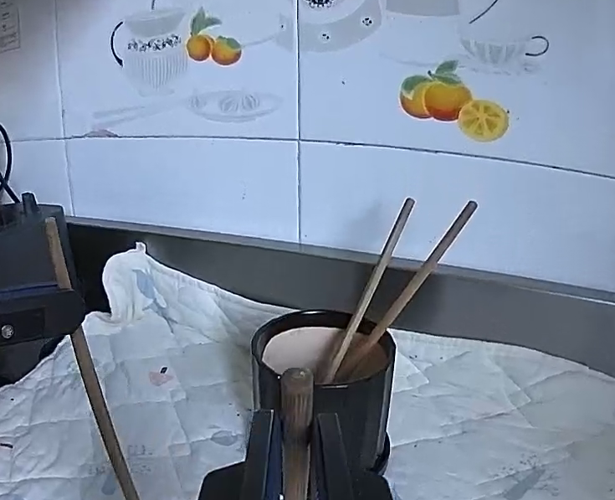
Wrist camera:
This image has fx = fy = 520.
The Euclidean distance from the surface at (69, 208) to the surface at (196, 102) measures 10.0 in.
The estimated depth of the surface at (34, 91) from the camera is 23.3 in.
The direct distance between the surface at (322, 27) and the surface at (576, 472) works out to 17.6 in.
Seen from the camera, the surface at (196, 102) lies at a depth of 20.3 in.
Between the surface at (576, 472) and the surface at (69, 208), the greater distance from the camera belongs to the surface at (69, 208).
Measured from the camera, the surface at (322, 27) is 17.5 in away.
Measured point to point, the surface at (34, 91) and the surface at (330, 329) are 20.0 in apart.
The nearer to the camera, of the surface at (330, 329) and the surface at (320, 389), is the surface at (320, 389).
